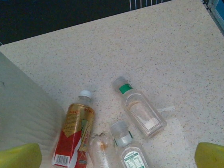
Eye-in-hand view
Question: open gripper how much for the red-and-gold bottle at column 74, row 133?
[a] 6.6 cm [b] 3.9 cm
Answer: [a]

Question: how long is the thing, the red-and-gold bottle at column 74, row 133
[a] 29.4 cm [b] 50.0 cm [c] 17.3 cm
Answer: [c]

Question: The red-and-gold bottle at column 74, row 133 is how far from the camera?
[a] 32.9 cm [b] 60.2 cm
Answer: [a]

